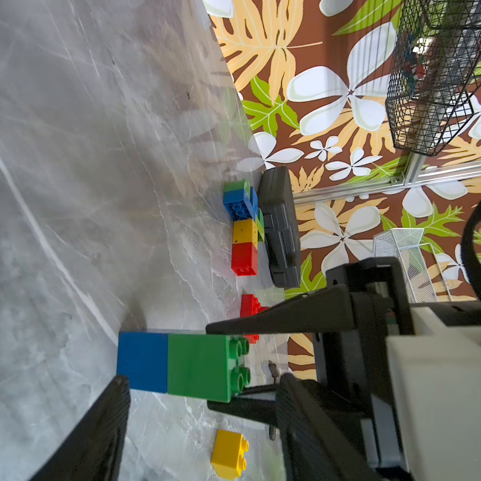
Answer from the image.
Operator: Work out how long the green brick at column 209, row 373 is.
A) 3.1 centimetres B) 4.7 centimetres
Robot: B)
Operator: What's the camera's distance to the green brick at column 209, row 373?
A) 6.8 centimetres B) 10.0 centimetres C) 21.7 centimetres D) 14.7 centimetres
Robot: D)
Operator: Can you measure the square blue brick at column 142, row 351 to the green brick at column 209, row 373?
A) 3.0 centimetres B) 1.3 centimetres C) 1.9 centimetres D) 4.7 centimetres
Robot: D)
